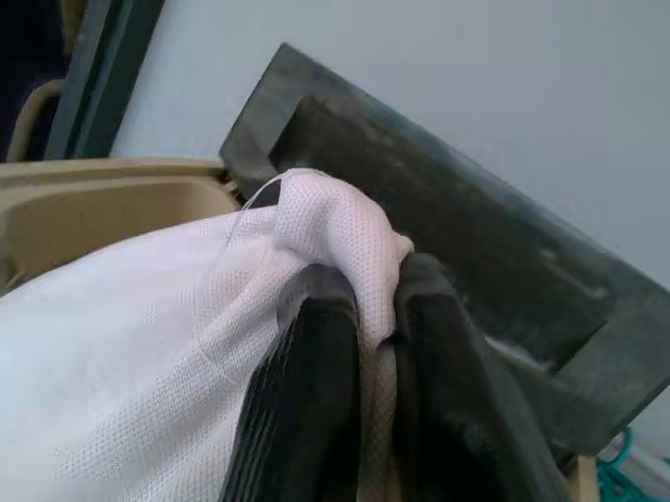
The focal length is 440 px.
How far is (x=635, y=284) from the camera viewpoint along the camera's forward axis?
32.0cm

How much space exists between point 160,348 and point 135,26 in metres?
0.76

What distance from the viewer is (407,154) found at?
1.283 feet

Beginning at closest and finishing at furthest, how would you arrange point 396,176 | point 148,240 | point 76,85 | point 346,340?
point 346,340 < point 148,240 < point 396,176 < point 76,85

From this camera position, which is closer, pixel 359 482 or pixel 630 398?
pixel 359 482

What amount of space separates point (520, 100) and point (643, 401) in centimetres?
33.4

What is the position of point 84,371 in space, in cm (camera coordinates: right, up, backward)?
(-5.9, -2.8, -10.3)

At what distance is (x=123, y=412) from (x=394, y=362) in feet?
0.19

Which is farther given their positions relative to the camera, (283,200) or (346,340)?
(283,200)

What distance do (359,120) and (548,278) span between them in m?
0.21

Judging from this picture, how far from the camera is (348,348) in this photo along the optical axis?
62 millimetres

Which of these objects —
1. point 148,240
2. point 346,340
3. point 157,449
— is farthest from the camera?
point 148,240

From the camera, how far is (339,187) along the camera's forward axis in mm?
89

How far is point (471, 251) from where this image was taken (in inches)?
15.02

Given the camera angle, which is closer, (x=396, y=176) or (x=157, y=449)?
(x=157, y=449)

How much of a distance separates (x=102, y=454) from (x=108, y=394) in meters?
0.01

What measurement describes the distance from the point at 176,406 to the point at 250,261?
0.04m

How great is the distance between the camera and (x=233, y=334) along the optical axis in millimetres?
94

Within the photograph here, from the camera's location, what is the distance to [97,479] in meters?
0.08

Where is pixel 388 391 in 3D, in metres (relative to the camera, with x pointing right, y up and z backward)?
(0.008, -0.022, -0.069)

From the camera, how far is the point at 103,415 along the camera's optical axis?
9.0cm

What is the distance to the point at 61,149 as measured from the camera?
76.7 centimetres

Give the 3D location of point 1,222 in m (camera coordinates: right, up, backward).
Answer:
(-0.217, 0.019, -0.285)
